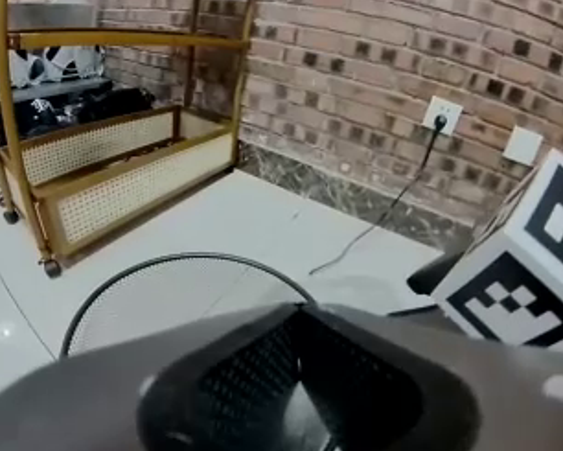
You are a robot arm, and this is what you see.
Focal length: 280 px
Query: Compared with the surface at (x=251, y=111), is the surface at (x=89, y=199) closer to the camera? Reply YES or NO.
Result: YES
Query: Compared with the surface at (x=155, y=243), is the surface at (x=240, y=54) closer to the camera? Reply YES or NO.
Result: NO
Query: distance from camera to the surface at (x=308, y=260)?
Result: approx. 71.0 centimeters
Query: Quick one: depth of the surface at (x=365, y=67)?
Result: approx. 67.0 centimeters
